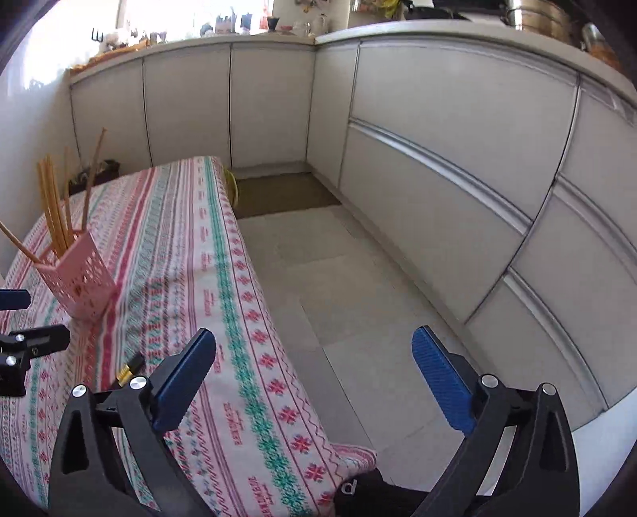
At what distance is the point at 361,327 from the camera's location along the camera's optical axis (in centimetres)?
62.7

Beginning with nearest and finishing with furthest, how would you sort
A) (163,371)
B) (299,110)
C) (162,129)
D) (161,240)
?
(163,371) < (161,240) < (162,129) < (299,110)

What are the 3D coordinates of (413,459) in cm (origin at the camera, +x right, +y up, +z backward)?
(21.4, -42.7, -37.0)

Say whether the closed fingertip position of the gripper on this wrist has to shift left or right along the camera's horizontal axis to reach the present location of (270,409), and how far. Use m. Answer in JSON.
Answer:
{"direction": "left", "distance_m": 0.038}

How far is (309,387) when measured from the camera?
495mm

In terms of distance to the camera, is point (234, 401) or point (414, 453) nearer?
point (234, 401)

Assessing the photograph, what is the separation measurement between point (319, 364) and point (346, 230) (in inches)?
22.09

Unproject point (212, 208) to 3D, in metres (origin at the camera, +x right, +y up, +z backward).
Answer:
(-0.188, 0.099, -0.415)

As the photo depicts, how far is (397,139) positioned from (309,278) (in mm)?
493

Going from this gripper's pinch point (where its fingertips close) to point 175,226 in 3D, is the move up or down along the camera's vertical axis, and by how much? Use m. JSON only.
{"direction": "up", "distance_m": 0.100}

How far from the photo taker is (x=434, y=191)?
0.548 metres

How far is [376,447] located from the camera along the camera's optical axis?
0.398 meters

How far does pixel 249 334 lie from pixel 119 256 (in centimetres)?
26.9

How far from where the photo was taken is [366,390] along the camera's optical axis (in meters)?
0.498

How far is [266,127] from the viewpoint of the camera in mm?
1054

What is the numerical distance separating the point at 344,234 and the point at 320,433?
0.805 metres

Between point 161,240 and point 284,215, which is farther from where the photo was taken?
point 284,215

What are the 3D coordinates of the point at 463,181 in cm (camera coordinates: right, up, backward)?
(33.5, 18.4, -45.8)

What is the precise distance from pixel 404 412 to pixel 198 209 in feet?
1.998

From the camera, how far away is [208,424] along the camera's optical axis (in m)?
0.162

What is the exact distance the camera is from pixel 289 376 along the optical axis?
0.694ft

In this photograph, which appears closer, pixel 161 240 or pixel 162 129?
pixel 161 240

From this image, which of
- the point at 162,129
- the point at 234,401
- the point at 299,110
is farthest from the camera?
the point at 299,110

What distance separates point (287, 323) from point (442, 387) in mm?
563

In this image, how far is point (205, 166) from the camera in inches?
21.69

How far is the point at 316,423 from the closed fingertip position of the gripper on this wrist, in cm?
11.3

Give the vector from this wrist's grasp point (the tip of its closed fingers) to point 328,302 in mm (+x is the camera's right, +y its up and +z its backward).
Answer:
(37, -73, -553)
